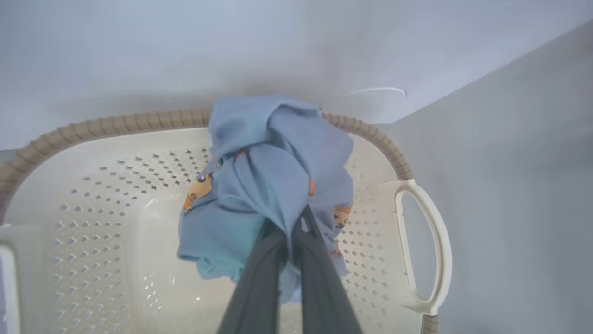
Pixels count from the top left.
Prompt: What's the camera depth reading for point column 145, row 203, in cm? Leave out the unit.
Response: 23.3

Prompt: the depth at point column 79, row 281, in cm? Leave out the unit.
Response: 17.8

Prompt: Can you tell how far point column 128, row 210 is from the camera, in cm? Leave out the unit.
Response: 22.4

Prompt: Could you figure out which of point column 205, row 126 and point column 173, row 239 is farther away?
Response: point column 173, row 239

